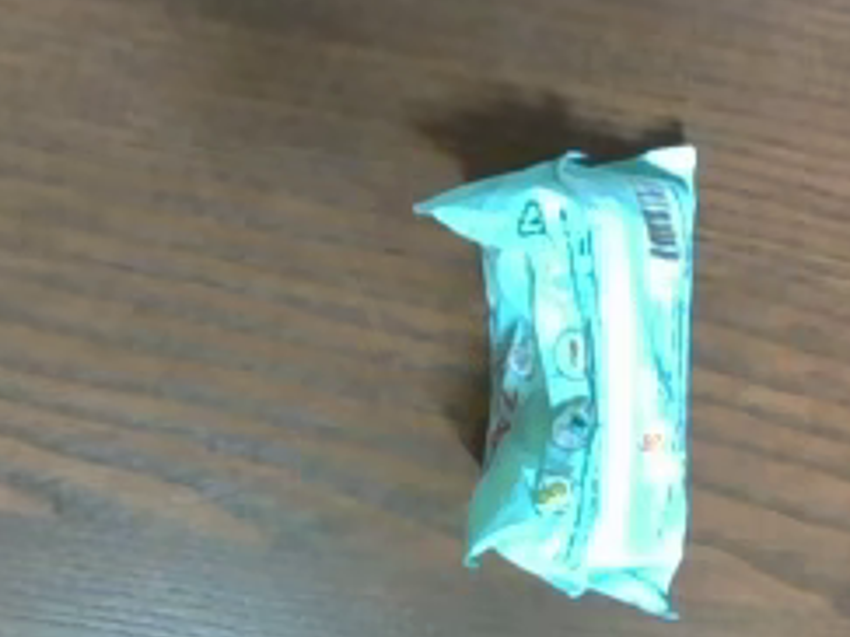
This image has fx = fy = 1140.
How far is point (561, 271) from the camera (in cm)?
28.4
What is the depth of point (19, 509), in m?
0.312
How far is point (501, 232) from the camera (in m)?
0.285
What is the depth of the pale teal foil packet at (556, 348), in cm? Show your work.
Real span ~ 10.5 cm
Edge pixels: (556, 162), (556, 582)
Apparent span = 582 - 162 = 420 px
Depth = focal length * real span / apparent span = 1140 * 10.5 / 420 = 28.5 cm
